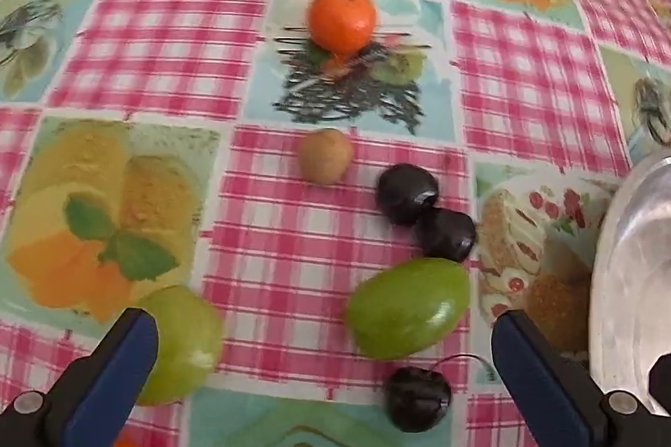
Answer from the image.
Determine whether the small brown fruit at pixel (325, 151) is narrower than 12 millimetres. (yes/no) no
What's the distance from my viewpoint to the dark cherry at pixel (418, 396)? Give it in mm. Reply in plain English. It's about 150 millimetres away.
